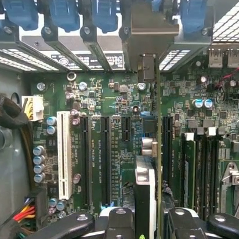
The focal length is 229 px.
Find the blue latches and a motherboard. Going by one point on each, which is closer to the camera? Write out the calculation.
Blue latches: pixel (65, 10), depth ≈ 10.3 cm
Motherboard: pixel (123, 97), depth ≈ 22.8 cm
Depths: 10.3 < 22.8
Closer to the camera: blue latches
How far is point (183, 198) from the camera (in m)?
0.235
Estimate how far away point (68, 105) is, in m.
0.228
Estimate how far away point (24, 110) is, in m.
0.199
